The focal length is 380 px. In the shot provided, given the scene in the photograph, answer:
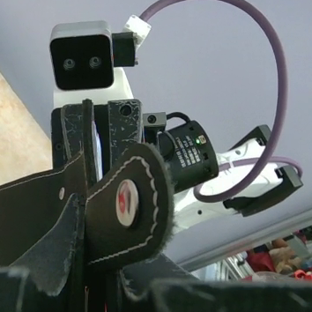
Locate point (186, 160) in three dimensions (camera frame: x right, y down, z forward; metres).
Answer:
(0.024, 0.004, 0.327)

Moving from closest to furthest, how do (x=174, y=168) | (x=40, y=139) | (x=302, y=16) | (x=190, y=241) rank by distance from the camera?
(x=174, y=168) → (x=302, y=16) → (x=40, y=139) → (x=190, y=241)

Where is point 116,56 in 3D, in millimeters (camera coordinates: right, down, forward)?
(-28, -70, 263)

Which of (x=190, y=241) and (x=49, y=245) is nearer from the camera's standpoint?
(x=49, y=245)

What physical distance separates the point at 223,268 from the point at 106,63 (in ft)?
4.01

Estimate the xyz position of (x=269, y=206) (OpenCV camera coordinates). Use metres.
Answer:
(0.149, 0.068, 0.544)

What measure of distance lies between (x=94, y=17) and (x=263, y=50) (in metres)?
0.36

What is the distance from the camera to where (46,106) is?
923mm

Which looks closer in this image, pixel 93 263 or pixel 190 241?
pixel 93 263

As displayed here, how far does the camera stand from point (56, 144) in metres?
0.25

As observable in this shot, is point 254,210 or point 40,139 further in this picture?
point 40,139

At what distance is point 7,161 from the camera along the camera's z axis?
72.0 centimetres

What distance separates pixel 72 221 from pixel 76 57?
0.570ft

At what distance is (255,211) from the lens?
0.56m

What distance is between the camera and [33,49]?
88.3 centimetres

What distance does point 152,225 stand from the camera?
0.243ft

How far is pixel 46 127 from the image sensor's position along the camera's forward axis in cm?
92.3

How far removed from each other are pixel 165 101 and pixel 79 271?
815 mm

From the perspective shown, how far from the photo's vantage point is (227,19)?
796 mm

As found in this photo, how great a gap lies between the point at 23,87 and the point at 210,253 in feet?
2.06

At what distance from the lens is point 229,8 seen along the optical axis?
0.79 m

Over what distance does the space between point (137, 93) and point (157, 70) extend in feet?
0.23

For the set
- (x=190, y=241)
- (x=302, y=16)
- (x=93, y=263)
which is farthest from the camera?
(x=190, y=241)
